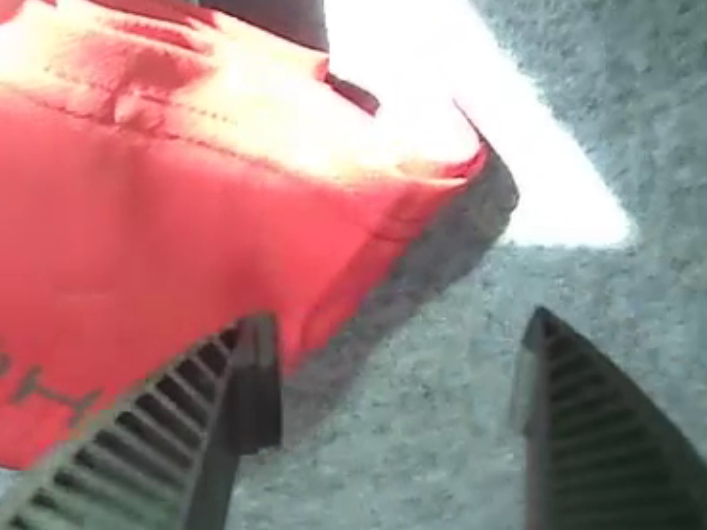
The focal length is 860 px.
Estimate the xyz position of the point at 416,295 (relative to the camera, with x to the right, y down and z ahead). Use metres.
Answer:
(0.016, 0.008, 0.224)

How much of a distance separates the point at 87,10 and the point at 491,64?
0.331 feet

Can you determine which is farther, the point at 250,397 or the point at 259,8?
the point at 259,8

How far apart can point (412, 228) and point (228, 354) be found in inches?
2.66

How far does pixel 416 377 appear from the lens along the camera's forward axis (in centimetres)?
23.1

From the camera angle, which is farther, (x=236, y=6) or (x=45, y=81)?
(x=236, y=6)

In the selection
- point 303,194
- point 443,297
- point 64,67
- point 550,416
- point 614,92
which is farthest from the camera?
point 443,297

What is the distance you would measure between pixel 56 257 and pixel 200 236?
27 millimetres

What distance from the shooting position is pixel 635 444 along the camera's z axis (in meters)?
0.102

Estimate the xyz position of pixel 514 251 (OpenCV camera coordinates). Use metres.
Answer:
(0.040, -0.003, 0.216)

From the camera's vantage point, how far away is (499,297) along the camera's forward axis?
0.220m

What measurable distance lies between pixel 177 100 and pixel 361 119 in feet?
0.122

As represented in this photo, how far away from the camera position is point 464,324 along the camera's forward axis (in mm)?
225

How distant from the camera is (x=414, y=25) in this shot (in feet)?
0.662

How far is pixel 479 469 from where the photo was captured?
0.238 metres

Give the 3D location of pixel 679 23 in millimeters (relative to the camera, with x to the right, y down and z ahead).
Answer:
(73, -54, 193)

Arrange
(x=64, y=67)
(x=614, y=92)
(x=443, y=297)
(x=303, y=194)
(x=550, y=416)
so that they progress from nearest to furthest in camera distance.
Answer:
1. (x=550, y=416)
2. (x=64, y=67)
3. (x=303, y=194)
4. (x=614, y=92)
5. (x=443, y=297)

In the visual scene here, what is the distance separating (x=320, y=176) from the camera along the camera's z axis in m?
0.171

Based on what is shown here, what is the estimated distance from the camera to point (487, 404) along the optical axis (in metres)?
0.231

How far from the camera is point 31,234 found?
0.159 metres

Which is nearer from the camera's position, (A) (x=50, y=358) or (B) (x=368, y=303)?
(A) (x=50, y=358)

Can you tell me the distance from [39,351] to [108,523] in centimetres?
9.9
